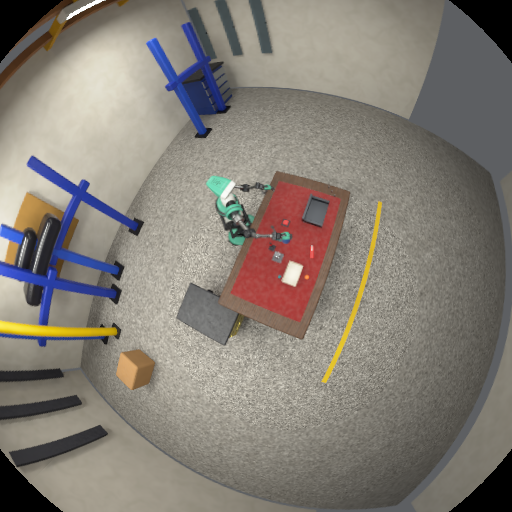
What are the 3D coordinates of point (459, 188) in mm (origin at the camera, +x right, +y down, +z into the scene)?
(4886, -1621, 2557)

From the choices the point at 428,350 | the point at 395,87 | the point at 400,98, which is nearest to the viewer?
the point at 428,350

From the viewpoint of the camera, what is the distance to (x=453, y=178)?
2.643 m

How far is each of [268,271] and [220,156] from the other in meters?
3.081

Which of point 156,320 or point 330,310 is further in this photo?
point 156,320

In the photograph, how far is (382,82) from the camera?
8.938 feet

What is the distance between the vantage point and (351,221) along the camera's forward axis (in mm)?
2939

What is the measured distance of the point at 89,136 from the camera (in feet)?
7.544

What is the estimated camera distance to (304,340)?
262.7 cm

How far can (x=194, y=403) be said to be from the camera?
8.616 feet

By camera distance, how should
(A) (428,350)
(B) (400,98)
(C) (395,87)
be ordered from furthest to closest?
(B) (400,98) → (C) (395,87) → (A) (428,350)

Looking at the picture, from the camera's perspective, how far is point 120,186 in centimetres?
360.2

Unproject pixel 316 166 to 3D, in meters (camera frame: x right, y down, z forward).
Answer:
(1.168, -1.727, 3.332)

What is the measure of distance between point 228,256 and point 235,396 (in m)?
2.374

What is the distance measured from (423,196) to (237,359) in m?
4.653

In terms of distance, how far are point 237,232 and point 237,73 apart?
18.672ft

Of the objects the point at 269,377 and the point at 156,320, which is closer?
the point at 269,377

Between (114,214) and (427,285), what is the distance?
19.563 feet

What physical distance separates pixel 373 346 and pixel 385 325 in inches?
14.85

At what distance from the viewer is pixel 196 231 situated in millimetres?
3449

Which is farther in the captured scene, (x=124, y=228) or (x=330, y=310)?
(x=124, y=228)

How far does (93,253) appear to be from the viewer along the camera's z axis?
135.68 inches

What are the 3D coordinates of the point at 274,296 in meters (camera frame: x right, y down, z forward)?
(0.199, 0.437, 2.046)
